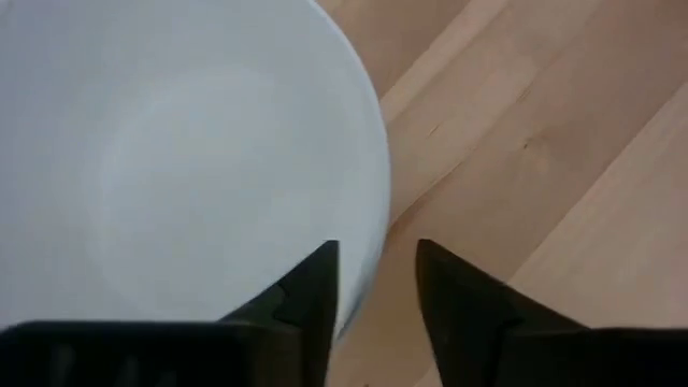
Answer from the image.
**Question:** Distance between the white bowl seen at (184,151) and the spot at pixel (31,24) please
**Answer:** My estimate is 2.9 inches.

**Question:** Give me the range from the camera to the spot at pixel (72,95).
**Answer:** About 6.2 inches from the camera.

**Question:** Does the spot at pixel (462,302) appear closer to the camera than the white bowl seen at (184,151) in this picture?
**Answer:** yes

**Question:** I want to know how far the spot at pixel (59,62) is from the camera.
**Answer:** Around 5.9 inches.

